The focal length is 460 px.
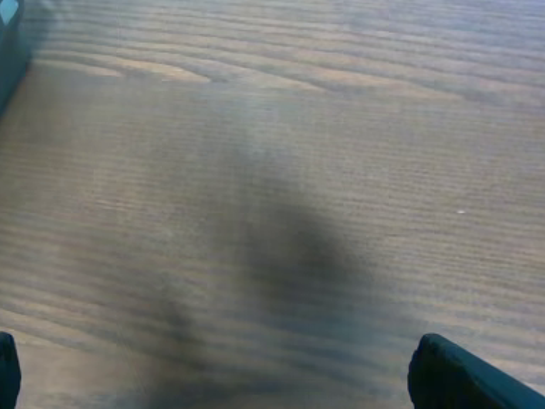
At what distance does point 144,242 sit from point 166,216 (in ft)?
0.06

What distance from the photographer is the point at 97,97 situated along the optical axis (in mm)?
280

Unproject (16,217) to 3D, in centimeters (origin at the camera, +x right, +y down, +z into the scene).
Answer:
(-13.8, 0.7, 23.2)

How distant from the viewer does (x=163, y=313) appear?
213 mm

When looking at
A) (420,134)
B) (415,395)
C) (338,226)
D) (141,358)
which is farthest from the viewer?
(420,134)

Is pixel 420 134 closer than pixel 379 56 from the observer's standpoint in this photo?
Yes

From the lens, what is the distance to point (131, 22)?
320 mm

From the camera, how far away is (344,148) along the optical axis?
0.27 m

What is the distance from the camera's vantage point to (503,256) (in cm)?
24.3

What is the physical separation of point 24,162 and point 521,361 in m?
0.27

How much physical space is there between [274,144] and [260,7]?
5.04 inches

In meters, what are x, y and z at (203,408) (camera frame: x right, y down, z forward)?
(-0.029, 0.086, 0.193)

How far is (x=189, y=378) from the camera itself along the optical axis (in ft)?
0.65

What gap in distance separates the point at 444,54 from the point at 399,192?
0.12 metres

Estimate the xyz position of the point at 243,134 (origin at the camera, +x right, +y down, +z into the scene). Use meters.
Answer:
(-0.018, -0.041, 0.272)

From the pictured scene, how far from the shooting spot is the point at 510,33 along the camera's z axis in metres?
0.34

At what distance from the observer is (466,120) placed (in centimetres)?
29.0

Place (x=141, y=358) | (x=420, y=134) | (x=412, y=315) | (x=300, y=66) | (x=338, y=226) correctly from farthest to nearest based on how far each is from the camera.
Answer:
(x=300, y=66)
(x=420, y=134)
(x=338, y=226)
(x=412, y=315)
(x=141, y=358)

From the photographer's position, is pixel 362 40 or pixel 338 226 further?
pixel 362 40

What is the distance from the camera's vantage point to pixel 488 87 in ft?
1.00

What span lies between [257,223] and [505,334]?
12.3 centimetres

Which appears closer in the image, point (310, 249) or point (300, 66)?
point (310, 249)

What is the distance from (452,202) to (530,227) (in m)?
0.04
